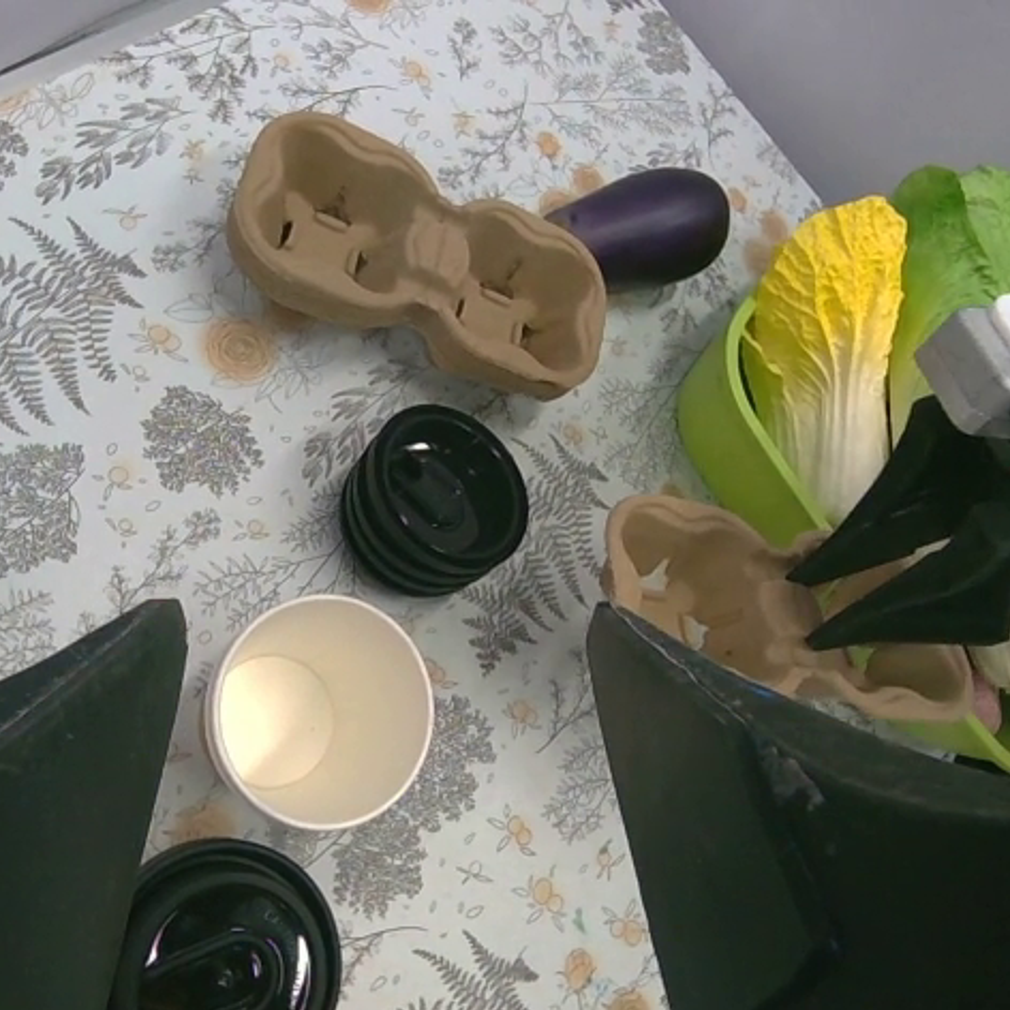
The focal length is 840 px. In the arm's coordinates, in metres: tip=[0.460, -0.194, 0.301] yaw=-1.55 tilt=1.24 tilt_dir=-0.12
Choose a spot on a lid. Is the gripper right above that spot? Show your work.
Lid: at (232, 940)
Where the gripper would land: (202, 721)
Offset right in the picture ≈ 0.013 m
Offset up in the picture ≈ -0.072 m
Picture right, in the arm's axes = (cos(yaw), sin(yaw)) = (cos(-1.55), sin(-1.55)) = (0.021, -1.000)
Picture up, in the arm's axes = (-sin(yaw), cos(yaw)) = (1.000, 0.021)
Move = offset right × picture right + offset up × picture up = 0.013 × (0.021, -1.000) + (-0.072) × (1.000, 0.021) = (-0.072, -0.015) m
New position = tip + move = (0.460, -0.194) + (-0.072, -0.015) = (0.388, -0.209) m
Length of the move = √((-0.072)² + (-0.015)²) = 0.074 m
Lined up (within 0.02 m)? 0.074 ≥ 0.02, so no
